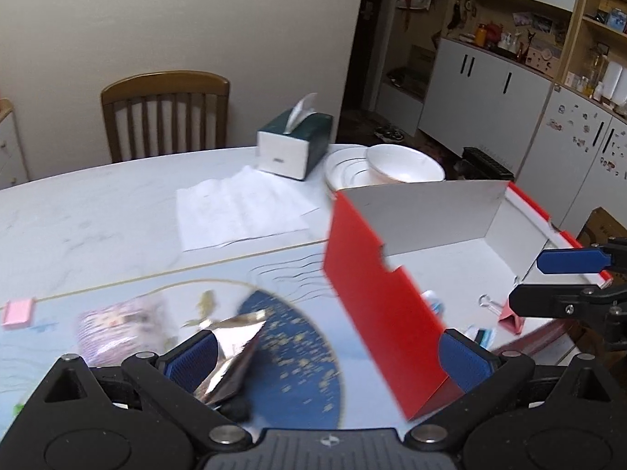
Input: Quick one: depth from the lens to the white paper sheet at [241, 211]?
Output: The depth is 0.459 m.
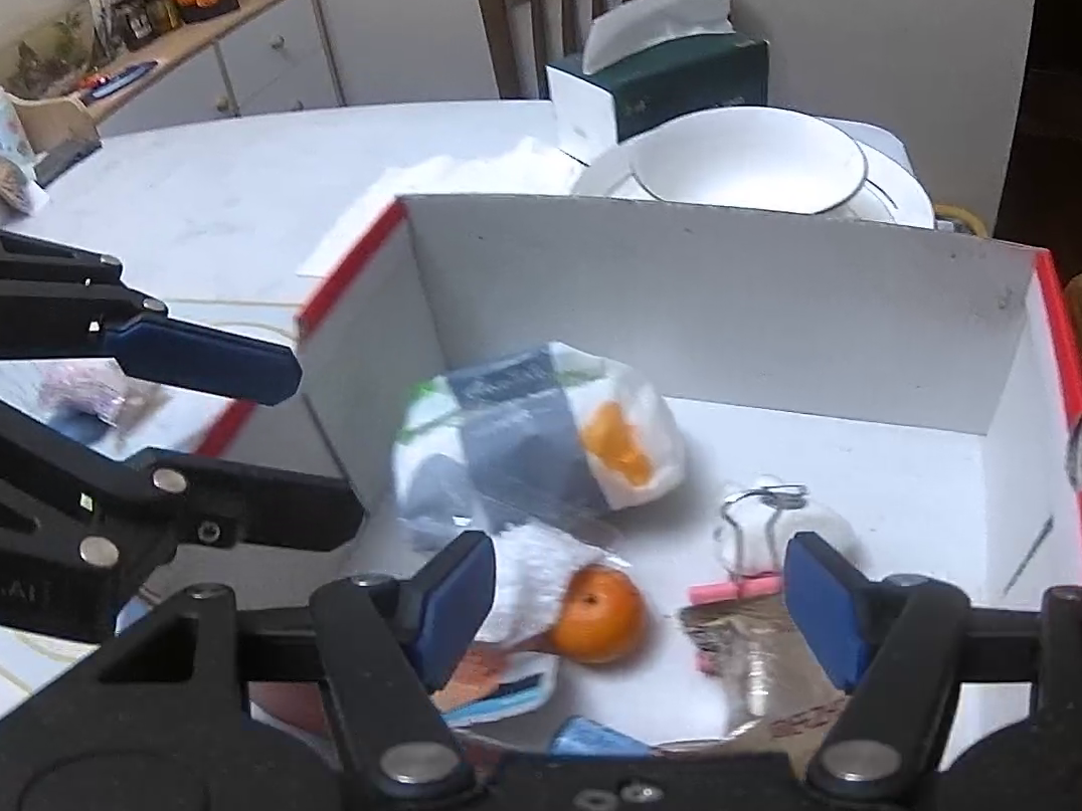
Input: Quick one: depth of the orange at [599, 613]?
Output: The depth is 0.252 m.
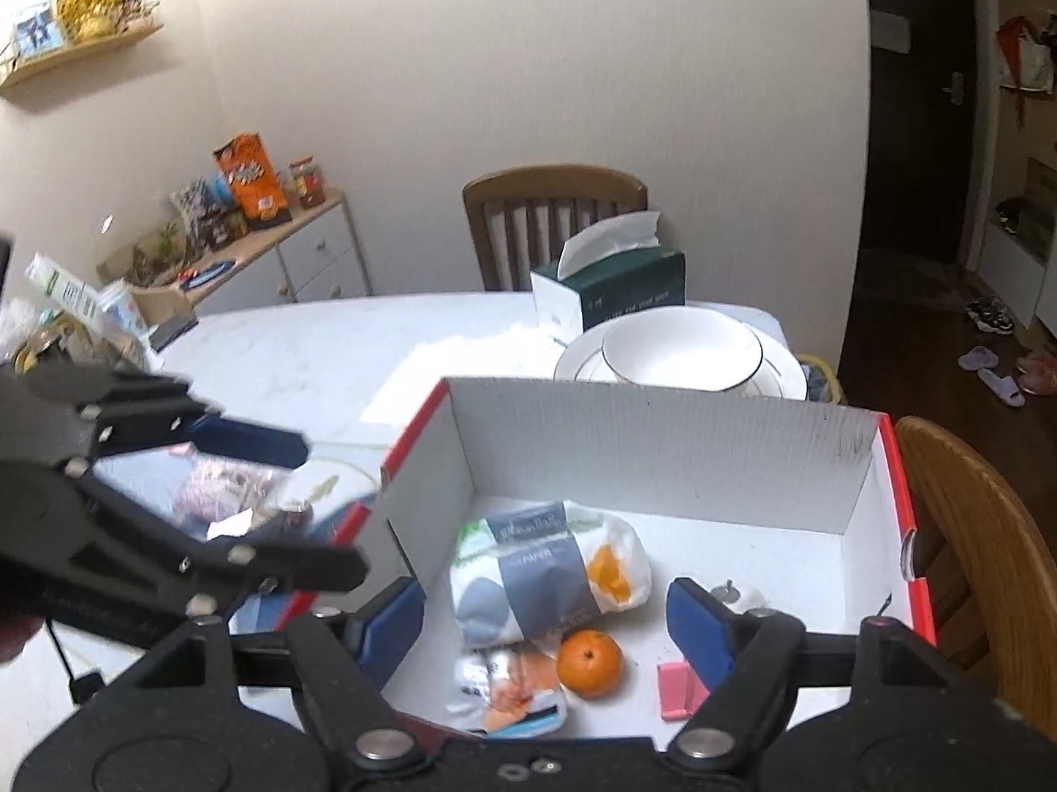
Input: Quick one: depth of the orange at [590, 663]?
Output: The depth is 0.272 m.
